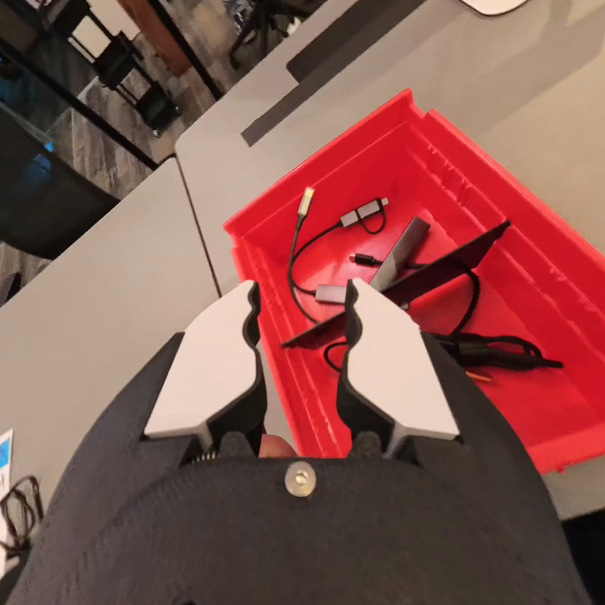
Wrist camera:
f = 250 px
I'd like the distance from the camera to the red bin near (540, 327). The red bin near (540, 327) sits 20.4 centimeters from the camera.
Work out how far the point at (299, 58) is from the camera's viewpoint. In camera coordinates, the point at (299, 58) has a depth of 45.5 centimeters.
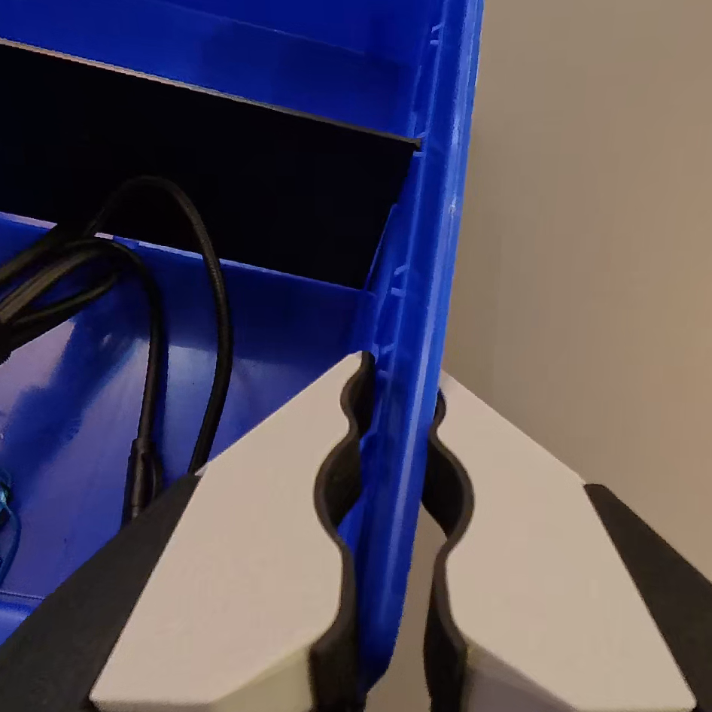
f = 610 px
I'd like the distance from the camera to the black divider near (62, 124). The black divider near (62, 124) sits 18.8 centimeters from the camera.
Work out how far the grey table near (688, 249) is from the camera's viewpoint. In camera coordinates, the grey table near (688, 249) has a depth of 27.2 centimeters.
